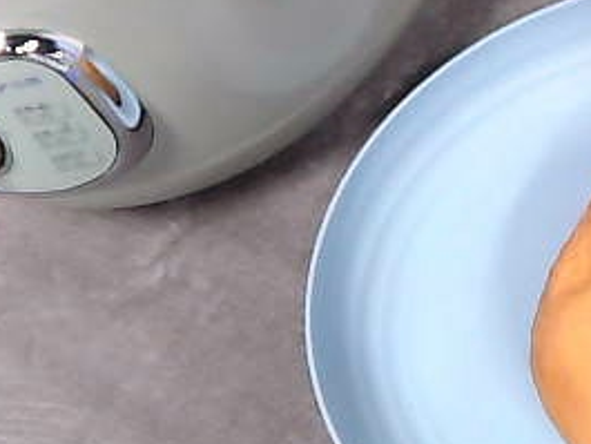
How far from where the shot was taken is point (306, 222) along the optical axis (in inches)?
14.26

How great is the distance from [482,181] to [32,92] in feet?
0.49

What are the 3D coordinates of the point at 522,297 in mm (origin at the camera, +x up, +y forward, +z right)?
(-24, 319, 69)

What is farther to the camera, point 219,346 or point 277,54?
point 219,346

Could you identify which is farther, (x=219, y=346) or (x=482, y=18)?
(x=482, y=18)

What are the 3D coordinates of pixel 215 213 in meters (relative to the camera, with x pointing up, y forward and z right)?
(0.003, 0.376, -0.030)

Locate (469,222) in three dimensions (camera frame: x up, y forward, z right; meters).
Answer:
(-0.001, 0.337, 0.056)

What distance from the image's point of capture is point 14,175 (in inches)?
12.98

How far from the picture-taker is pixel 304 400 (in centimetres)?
32.9

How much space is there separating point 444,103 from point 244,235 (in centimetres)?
8.2

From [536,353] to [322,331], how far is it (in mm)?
70

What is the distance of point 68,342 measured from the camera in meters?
0.37

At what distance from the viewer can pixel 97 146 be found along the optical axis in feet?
1.03

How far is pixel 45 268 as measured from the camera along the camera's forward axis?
38.9cm

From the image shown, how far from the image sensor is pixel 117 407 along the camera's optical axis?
34.9 centimetres

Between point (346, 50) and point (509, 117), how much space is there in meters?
0.06

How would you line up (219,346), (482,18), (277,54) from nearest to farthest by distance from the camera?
(277,54) → (219,346) → (482,18)

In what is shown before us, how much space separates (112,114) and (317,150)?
0.09 m

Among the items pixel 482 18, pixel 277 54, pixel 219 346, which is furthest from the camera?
pixel 482 18

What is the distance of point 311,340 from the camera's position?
309 mm

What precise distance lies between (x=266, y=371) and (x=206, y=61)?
0.344ft

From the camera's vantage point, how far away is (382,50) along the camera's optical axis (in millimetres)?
352
